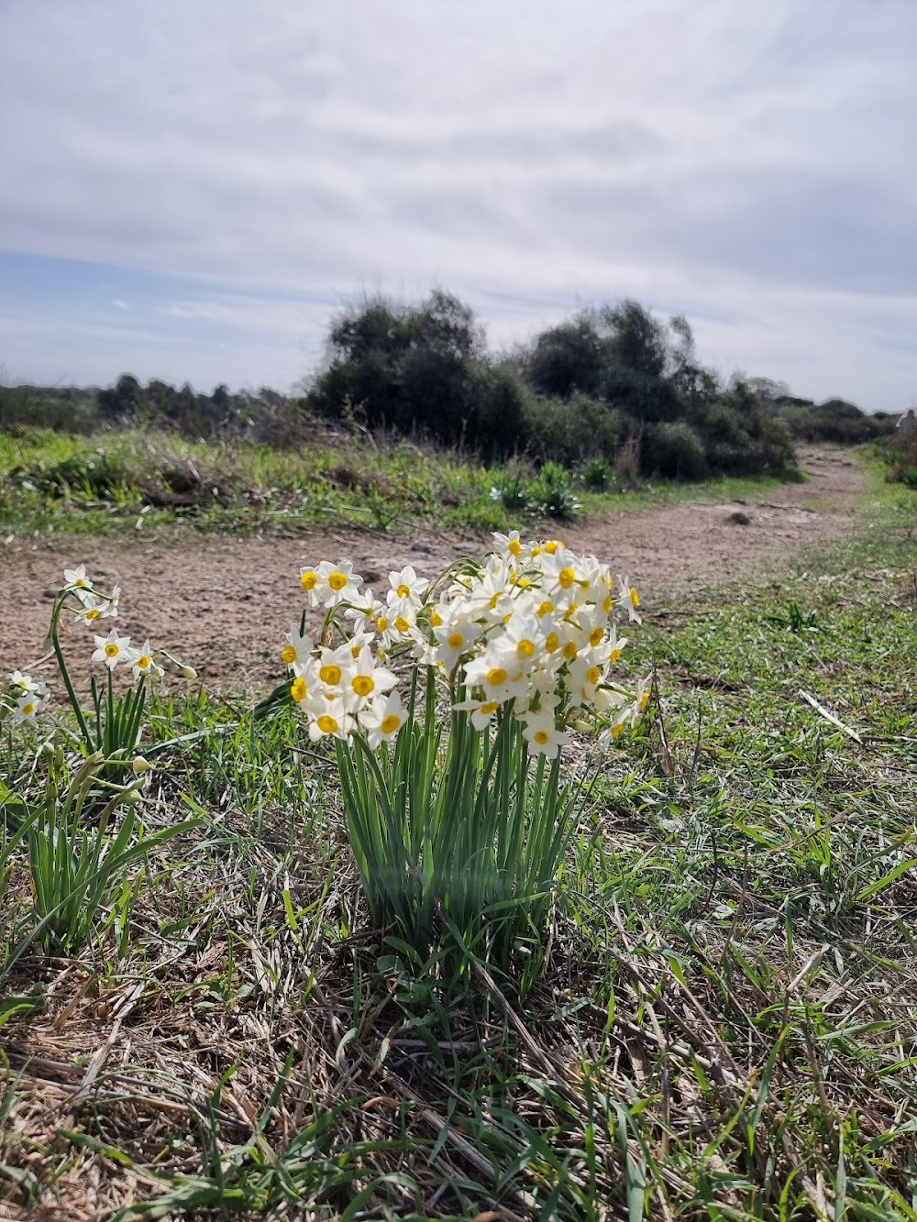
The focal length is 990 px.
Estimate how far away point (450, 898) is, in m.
0.719
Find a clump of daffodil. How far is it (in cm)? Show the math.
Pixel: (462, 725)
Endpoints: (422, 952), (495, 534)
Size in the image = sqrt((495 - 422)^2 + (952 - 534)^2) = 424 px
Actual size ≈ 30.0 cm
Depth = focal length * actual size / size in the image = 990 * 30.0 / 424 = 70.0 cm
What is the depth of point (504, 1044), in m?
0.680
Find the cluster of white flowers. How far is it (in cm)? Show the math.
Pixel: (473, 644)
Endpoints: (282, 655), (638, 619)
Size in the image = sqrt((638 - 282)^2 + (655 - 619)^2) = 358 px
Actual size ≈ 23.1 cm
Depth = focal length * actual size / size in the image = 990 * 23.1 / 358 = 63.9 cm
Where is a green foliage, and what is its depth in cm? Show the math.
Pixel: (83, 852)
Endpoints: (59, 952), (101, 754)
Size in the image = sqrt((101 - 59)^2 + (952 - 754)^2) = 202 px
Actual size ≈ 14.7 cm
Depth = focal length * actual size / size in the image = 990 * 14.7 / 202 = 72.0 cm
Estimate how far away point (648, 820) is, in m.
0.981
